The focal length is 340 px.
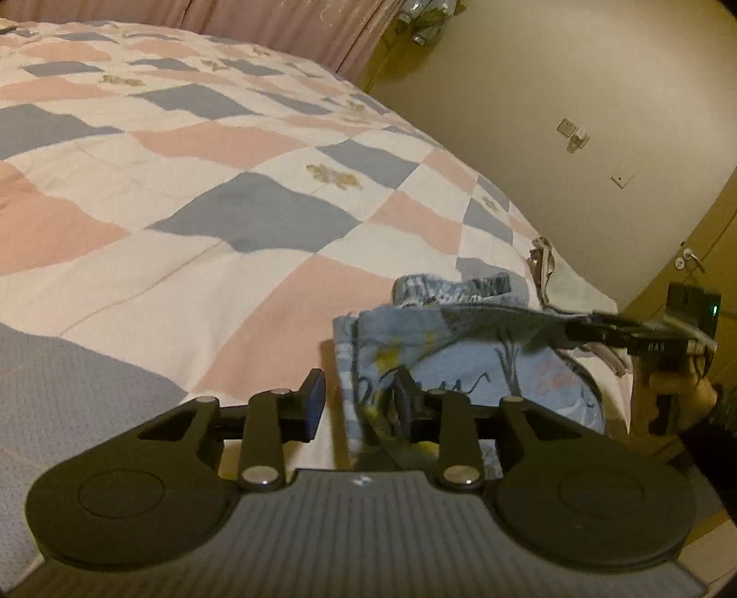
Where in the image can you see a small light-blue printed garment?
[465, 368]

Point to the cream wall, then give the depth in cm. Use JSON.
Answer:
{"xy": [553, 92], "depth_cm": 134.4}

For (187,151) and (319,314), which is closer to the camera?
(319,314)

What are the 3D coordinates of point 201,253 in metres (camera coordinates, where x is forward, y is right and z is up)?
(0.211, -0.107, 0.025)

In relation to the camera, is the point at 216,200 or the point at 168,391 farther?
the point at 216,200

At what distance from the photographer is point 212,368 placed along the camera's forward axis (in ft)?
0.505

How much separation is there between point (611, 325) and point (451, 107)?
1815 millimetres

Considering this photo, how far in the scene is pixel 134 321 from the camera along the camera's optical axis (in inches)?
5.83

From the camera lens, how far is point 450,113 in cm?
170.5

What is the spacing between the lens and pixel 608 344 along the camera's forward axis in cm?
26.4

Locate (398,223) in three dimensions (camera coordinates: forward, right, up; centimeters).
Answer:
(41.4, 4.8, 8.4)

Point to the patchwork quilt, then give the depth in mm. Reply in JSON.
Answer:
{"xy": [194, 193], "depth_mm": 259}

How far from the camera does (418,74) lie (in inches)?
68.07

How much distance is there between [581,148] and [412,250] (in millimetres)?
1614

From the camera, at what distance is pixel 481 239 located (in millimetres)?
532

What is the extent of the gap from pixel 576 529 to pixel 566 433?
35mm

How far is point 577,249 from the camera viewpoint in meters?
1.509

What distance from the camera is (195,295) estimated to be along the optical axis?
18.1cm

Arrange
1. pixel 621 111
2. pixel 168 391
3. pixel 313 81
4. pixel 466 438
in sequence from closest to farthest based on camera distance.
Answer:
pixel 466 438 < pixel 168 391 < pixel 313 81 < pixel 621 111

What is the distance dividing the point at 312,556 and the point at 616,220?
74.89 inches
